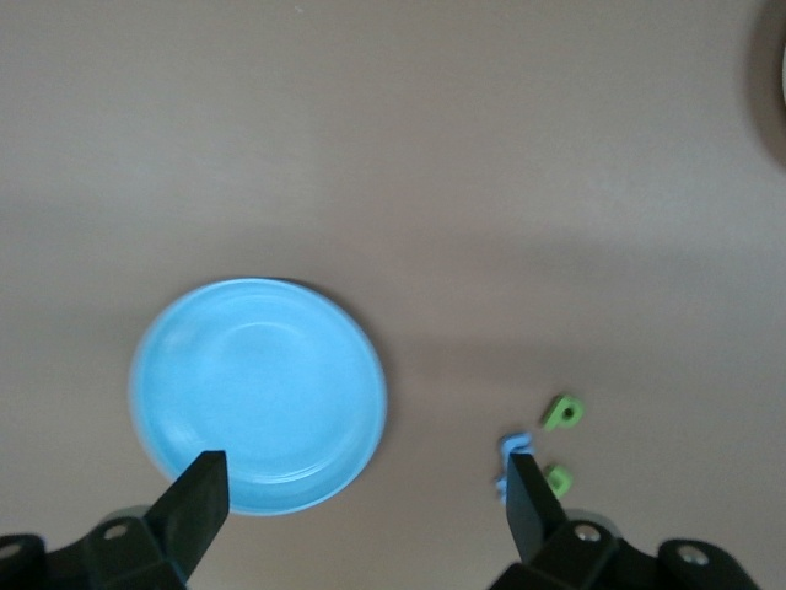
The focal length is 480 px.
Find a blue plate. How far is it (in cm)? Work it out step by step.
Pixel: (254, 369)
Edges: (147, 332), (371, 455)
Apparent size = √((371 − 147)² + (455 − 332)²) = 256 px
True size ≈ 20.0 cm
Depth = focal length × true size / apparent size = 480 × 20.0 / 256 = 37.5 cm
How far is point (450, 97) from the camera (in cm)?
36.2
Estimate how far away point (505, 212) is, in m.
0.379
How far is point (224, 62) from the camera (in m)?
0.353
